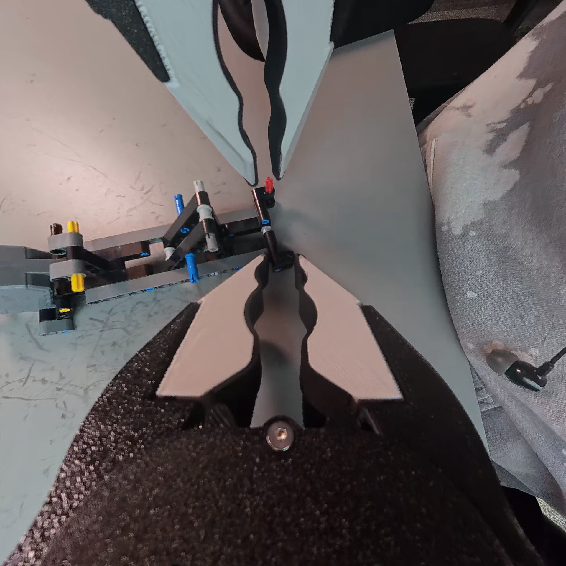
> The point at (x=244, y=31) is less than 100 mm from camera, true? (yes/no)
no
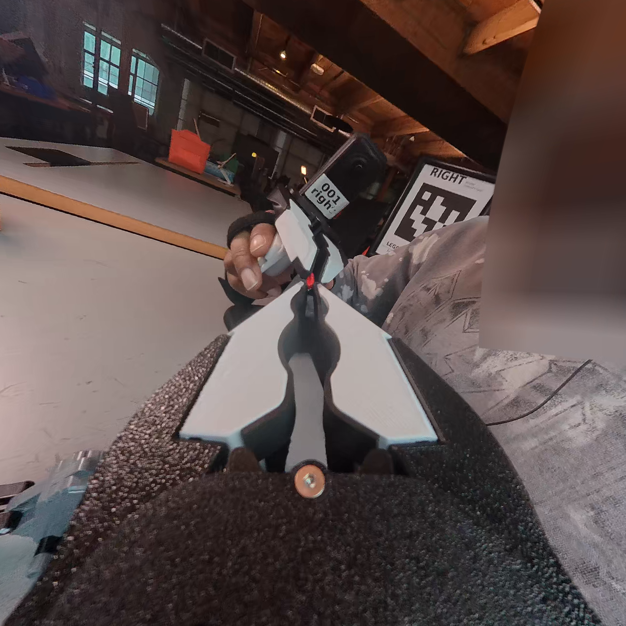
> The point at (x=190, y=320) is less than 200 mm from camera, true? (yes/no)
no
